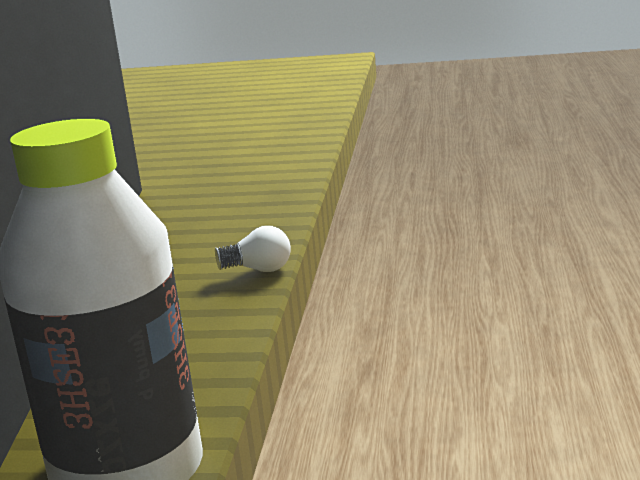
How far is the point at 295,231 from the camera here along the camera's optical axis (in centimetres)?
52.8

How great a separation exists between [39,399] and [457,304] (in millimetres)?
1896

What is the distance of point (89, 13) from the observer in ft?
1.719

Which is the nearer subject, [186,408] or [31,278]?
[31,278]

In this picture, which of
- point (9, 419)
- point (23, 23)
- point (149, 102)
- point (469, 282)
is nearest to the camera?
point (9, 419)

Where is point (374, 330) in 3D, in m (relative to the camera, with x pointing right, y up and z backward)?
(0.121, -0.201, -2.066)

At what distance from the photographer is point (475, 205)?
2733mm

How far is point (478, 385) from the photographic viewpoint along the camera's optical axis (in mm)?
1816

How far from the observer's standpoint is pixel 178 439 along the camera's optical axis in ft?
1.025

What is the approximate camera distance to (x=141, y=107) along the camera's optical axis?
85.3 centimetres

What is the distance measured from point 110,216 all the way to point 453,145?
3091 millimetres

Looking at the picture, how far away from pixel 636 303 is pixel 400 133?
62.64 inches

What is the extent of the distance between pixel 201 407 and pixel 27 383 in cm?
8.0

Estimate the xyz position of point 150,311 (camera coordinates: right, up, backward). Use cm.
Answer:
(-5.3, -2.2, -29.2)

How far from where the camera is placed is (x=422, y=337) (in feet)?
6.616

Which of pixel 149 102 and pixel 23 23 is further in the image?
pixel 149 102

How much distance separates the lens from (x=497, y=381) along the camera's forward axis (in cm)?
182.3
